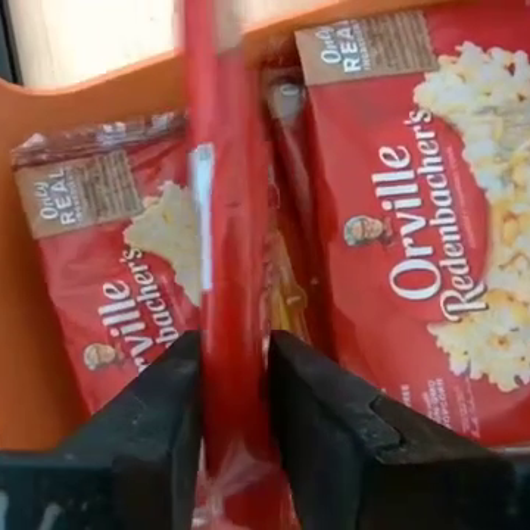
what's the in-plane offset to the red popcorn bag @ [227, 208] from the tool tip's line Left 0.5 cm and up 3.5 cm
